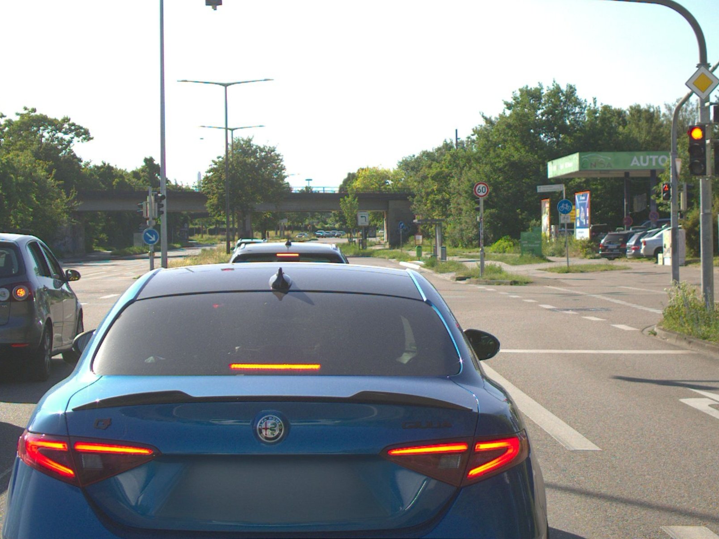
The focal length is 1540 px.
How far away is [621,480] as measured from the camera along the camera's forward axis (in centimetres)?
998

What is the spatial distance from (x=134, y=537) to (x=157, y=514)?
10 centimetres

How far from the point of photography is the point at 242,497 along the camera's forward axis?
15.3 ft

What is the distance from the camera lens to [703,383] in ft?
55.3

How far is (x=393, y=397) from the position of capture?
4952 millimetres

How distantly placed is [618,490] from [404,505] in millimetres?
5177

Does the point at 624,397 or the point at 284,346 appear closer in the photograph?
the point at 284,346

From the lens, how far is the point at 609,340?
77.6 ft

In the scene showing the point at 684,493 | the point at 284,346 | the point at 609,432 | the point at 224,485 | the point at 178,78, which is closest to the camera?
the point at 224,485

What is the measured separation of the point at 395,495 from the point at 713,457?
22.8 ft

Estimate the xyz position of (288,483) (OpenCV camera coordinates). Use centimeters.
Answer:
(-21, 63, 456)

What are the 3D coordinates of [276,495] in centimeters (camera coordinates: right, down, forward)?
(-25, 67, 459)

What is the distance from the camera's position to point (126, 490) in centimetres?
458

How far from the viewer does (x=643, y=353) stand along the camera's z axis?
20.9m

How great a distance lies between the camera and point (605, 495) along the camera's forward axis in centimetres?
930

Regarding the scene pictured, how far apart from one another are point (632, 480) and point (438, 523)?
551cm

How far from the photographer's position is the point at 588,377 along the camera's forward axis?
17.4 metres

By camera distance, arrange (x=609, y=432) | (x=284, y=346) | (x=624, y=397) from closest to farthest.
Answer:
(x=284, y=346), (x=609, y=432), (x=624, y=397)

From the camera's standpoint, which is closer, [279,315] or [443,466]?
[443,466]

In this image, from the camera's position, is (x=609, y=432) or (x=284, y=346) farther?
(x=609, y=432)

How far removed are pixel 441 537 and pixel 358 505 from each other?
0.86 ft

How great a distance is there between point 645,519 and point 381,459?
434 cm

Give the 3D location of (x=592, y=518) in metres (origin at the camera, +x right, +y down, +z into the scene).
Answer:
(1.29, 1.37, 8.53)
